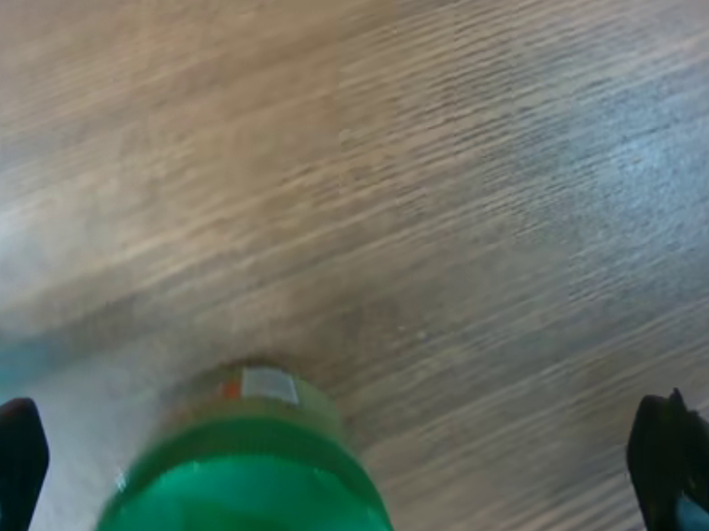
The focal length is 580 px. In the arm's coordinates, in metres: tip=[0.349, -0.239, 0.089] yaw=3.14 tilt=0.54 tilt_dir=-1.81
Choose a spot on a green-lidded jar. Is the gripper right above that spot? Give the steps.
Green-lidded jar: pixel (250, 479)
Going straight down, the gripper lands at: (294, 345)
Gap right in the image ≈ -0.014 m
Gap up in the image ≈ -0.013 m
Image right, in the arm's axes = (cos(yaw), sin(yaw)) = (cos(3.14), sin(3.14)) = (-1.000, 0.002)
Image up, in the arm's axes = (-sin(yaw), cos(yaw)) = (-0.002, -1.000)
Move = gap right × image right + gap up × image up = -0.014 × (-1.000, 0.002) + (-0.013) × (-0.002, -1.000) = (0.014, 0.013) m
New position = tip + move = (0.349, -0.239) + (0.014, 0.013) = (0.363, -0.226) m
Distance to move = √(0.014² + 0.013²) = 0.019 m
Lined up (within 0.02 m)? 0.019 < 0.02, so yes
